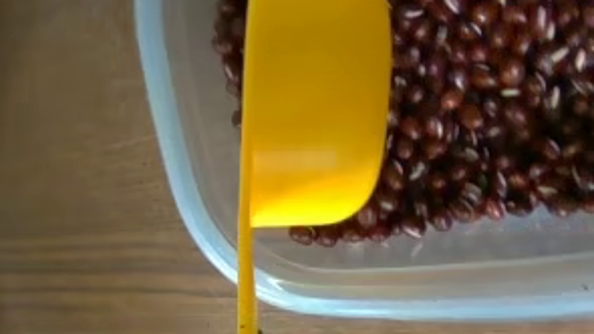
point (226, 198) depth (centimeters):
18
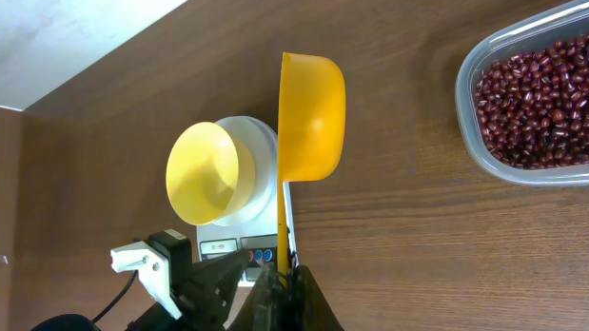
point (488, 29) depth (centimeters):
30
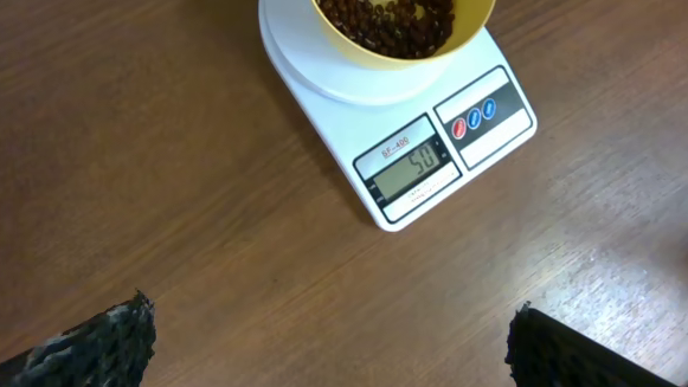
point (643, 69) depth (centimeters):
34
